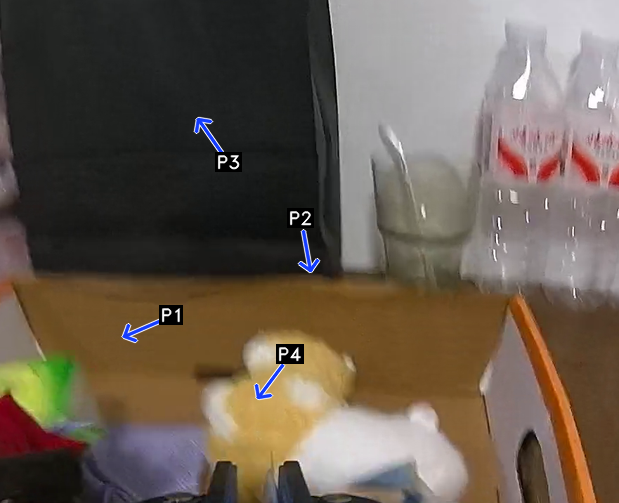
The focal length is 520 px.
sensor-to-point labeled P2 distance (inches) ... 14.7
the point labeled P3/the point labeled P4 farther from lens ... point labeled P3
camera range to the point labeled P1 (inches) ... 13.0
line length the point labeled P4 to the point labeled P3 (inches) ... 8.2
